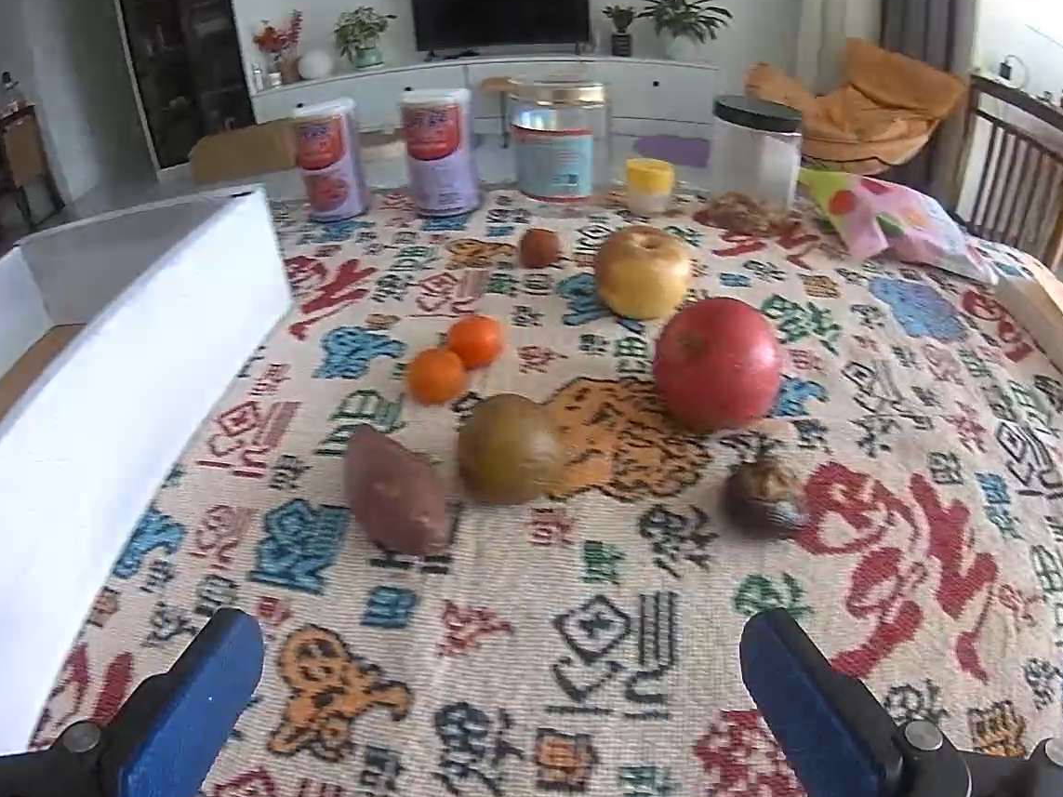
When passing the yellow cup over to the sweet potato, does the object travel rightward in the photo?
No
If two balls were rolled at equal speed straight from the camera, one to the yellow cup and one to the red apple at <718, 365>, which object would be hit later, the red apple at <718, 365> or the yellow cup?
The yellow cup
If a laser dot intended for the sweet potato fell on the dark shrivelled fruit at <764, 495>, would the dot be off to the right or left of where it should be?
Right
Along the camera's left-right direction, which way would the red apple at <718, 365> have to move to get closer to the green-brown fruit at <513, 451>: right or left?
Left
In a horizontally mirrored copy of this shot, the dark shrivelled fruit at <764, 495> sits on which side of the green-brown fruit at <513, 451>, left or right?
Left
